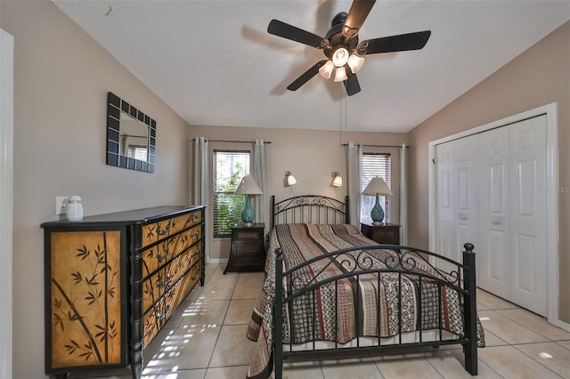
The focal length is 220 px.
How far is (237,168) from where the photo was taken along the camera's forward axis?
3.85m

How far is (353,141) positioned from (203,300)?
3442mm

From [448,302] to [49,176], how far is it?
2840 mm

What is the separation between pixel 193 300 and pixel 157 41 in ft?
8.85

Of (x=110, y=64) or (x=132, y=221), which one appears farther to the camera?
(x=110, y=64)

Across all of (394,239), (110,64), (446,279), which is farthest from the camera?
(394,239)

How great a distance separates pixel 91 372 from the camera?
154 centimetres

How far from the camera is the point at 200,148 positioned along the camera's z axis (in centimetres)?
367

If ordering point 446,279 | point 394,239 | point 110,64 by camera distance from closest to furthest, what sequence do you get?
point 446,279
point 110,64
point 394,239

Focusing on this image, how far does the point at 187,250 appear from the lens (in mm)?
2299

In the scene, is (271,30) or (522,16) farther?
(522,16)

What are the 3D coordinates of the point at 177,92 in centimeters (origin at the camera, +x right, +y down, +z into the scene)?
(-138, -124, 279)

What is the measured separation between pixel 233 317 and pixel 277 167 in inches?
94.9

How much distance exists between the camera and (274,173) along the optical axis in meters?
3.88

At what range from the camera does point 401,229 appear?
3.97 meters

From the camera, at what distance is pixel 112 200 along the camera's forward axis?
195 centimetres

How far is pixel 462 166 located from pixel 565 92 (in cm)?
123

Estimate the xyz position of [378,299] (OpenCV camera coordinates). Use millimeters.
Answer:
(658, 770, 1519)

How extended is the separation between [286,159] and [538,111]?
3.07 m

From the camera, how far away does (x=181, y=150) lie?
3.55 meters

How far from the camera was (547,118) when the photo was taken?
2125 mm

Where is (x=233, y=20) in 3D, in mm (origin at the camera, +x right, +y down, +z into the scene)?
(-432, -1431, 1829)

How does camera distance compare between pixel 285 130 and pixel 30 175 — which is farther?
pixel 285 130
